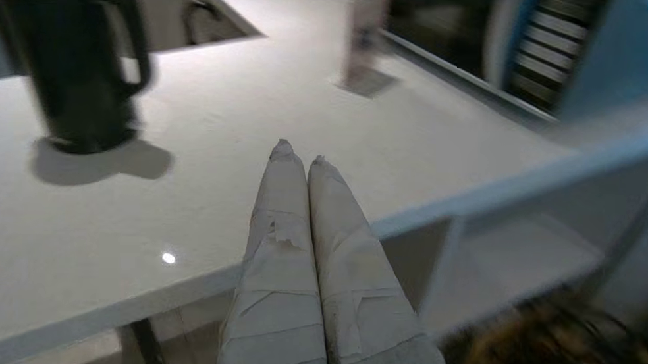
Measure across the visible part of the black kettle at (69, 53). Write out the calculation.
Real size ≈ 15.7 cm
Edges: (26, 71), (142, 24)
Size in the image = √((142 − 26)² + (71 − 24)²) = 125 px
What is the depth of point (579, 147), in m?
0.614
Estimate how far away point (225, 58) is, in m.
0.829
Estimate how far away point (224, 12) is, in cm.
113.2
